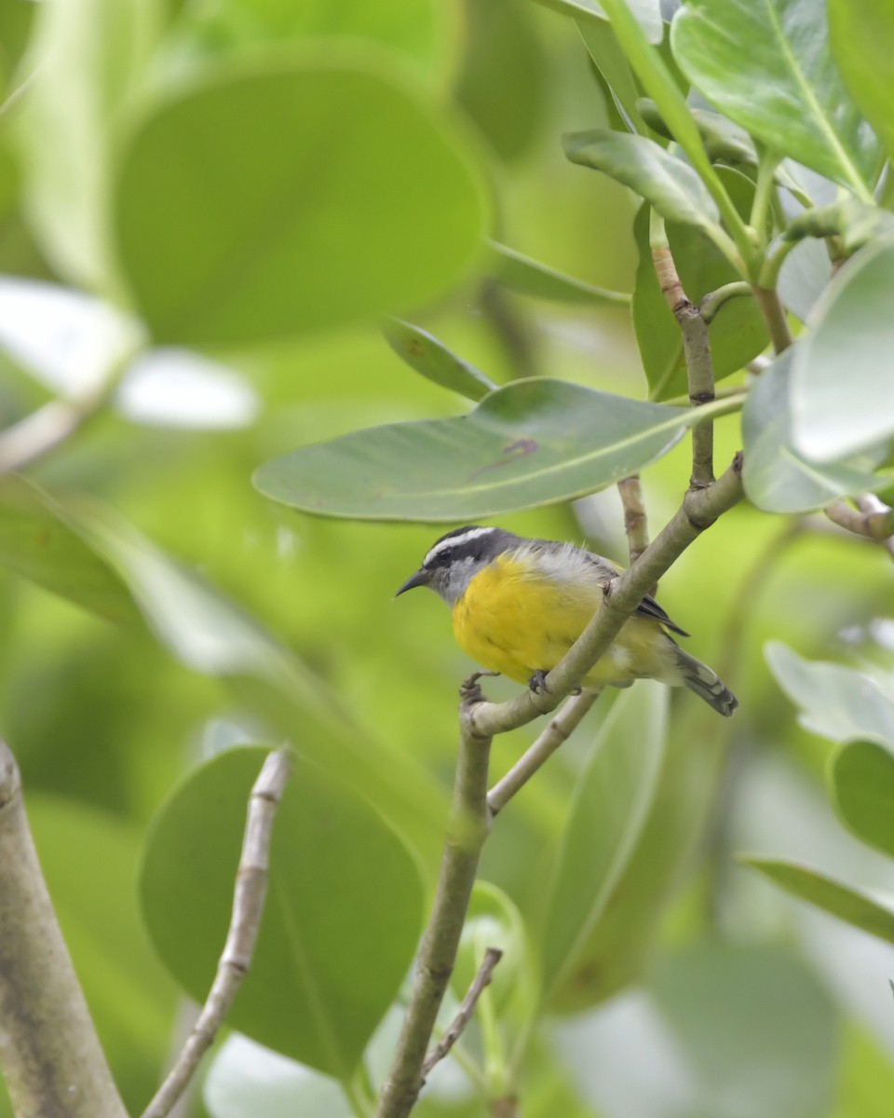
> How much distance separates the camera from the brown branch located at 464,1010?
The brown branch located at 464,1010 lies at roughly 21 inches from the camera.
